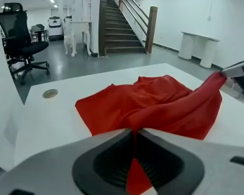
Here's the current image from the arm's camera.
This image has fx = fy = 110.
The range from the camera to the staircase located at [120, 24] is 2.90 m.
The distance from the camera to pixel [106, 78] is 0.48 m.
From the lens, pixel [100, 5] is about 1.58 m away.
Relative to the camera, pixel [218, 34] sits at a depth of 1.82 m.
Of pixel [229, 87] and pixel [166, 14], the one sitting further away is pixel [166, 14].
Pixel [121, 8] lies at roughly 3.31 m from the camera.
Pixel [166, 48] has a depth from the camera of 3.58 m.
